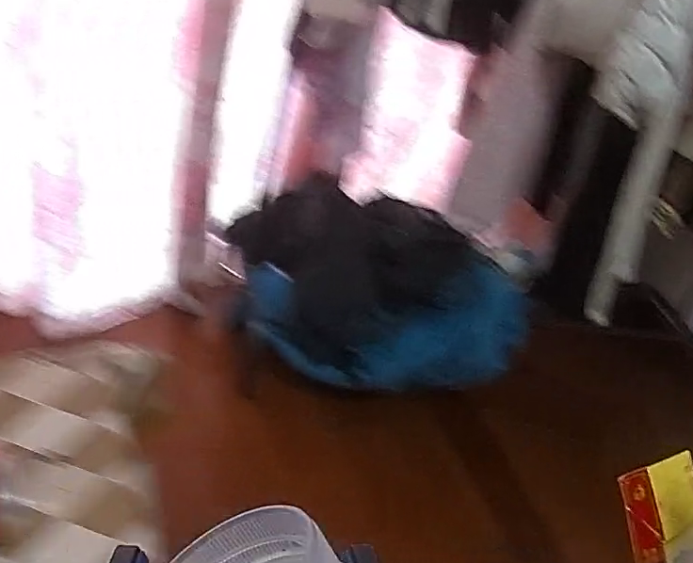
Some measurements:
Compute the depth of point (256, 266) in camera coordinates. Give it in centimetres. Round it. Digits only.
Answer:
114
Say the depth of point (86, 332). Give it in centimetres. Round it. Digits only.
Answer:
113
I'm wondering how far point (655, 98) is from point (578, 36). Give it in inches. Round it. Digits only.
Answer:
6
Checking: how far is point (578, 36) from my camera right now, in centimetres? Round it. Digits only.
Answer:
83
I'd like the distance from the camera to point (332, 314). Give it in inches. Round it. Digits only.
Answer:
41
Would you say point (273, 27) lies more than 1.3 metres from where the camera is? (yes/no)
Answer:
No
